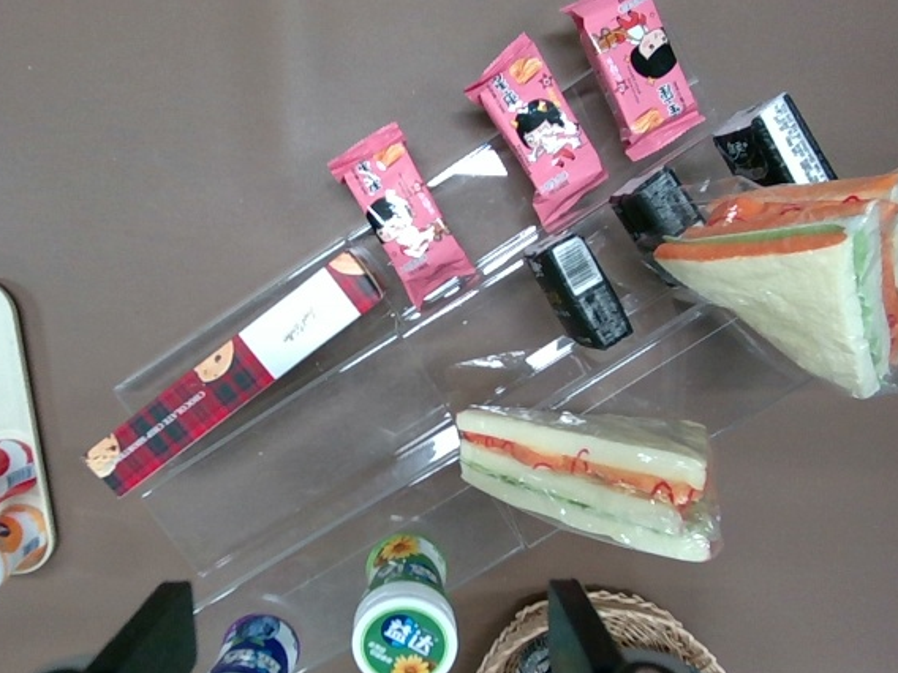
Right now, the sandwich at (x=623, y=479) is 177 millimetres from the gripper tips.
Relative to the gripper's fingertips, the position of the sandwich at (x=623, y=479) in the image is higher.
